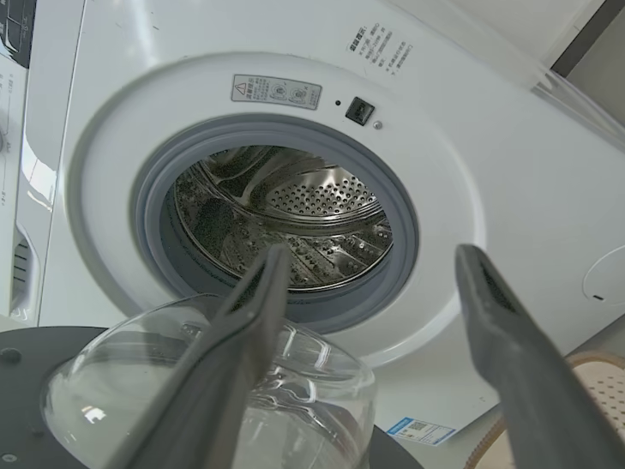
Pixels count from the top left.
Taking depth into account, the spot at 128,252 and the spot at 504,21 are 831 millimetres apart.
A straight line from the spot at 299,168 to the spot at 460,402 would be 542 millimetres long.
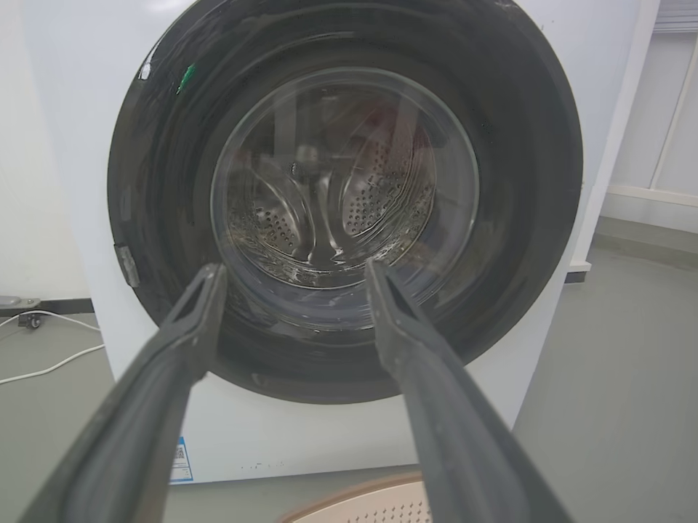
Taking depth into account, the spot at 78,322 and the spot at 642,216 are 2195 millimetres apart.
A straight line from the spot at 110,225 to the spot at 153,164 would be 79 millimetres long.
